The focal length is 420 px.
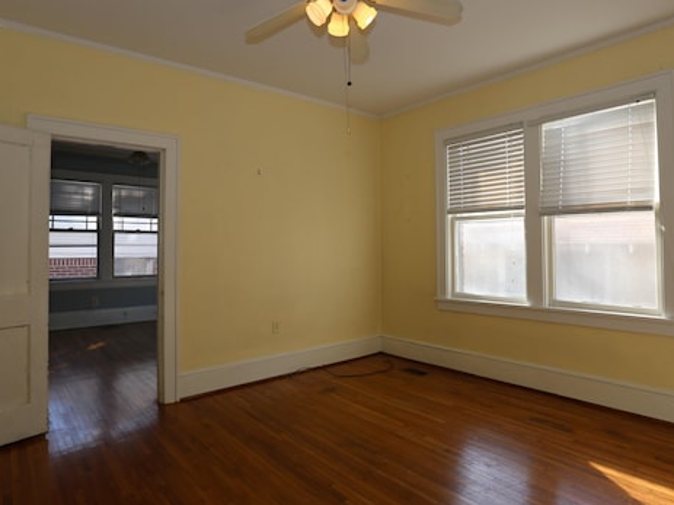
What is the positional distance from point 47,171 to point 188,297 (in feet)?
4.64

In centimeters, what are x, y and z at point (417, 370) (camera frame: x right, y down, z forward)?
(84, 122, 444)

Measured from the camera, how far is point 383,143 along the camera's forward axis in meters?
5.19

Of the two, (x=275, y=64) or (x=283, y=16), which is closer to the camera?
(x=283, y=16)

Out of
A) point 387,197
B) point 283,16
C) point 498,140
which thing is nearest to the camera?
point 283,16

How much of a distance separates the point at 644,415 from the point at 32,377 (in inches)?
172

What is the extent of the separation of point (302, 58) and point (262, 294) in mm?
2200

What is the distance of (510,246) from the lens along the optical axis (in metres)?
4.01

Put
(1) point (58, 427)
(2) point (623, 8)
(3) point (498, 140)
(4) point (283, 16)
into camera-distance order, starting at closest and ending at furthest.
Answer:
1. (4) point (283, 16)
2. (2) point (623, 8)
3. (1) point (58, 427)
4. (3) point (498, 140)

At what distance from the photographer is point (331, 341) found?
15.7 feet

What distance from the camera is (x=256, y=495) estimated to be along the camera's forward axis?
7.52 feet

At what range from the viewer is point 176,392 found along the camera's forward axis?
3675 millimetres

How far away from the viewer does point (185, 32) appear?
124 inches

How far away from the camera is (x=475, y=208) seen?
420 cm

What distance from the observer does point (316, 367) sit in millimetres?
4592

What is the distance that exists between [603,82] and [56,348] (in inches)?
268

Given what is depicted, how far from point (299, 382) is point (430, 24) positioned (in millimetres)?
3283

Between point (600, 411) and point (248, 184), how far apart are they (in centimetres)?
356

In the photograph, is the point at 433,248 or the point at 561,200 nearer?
the point at 561,200

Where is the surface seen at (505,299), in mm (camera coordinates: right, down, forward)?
(1623, 440, 4022)

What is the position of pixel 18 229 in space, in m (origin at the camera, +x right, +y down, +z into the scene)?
(-2.16, -0.16, 2.97)

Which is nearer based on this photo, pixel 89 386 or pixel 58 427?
pixel 58 427

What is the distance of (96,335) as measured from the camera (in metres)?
6.54
